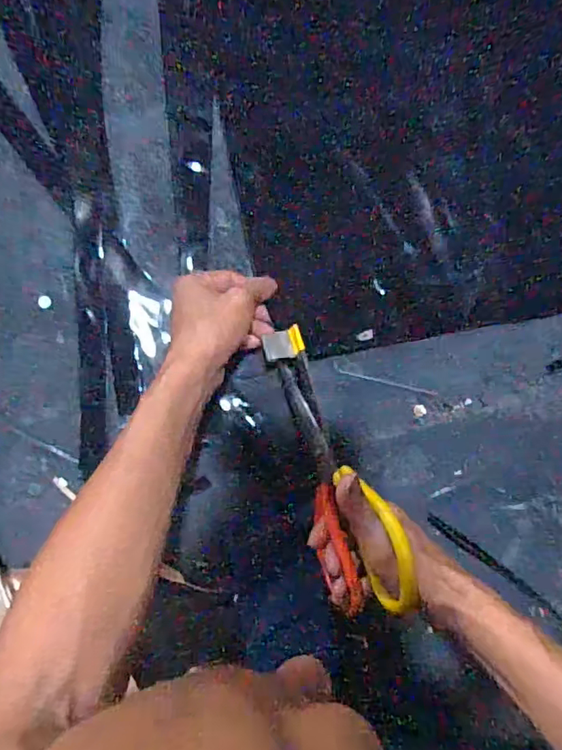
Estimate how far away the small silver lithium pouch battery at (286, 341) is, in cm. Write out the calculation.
Endpoints: (263, 352), (302, 339)
Real span ≈ 3.7 cm
Span in the image = √((302 - 263)² + (352 - 339)²) = 41 px
Focal length ≈ 520 px
Distance from the camera = focal length · real span / span in the image = 520 · 3.7 / 41 = 46.9 cm
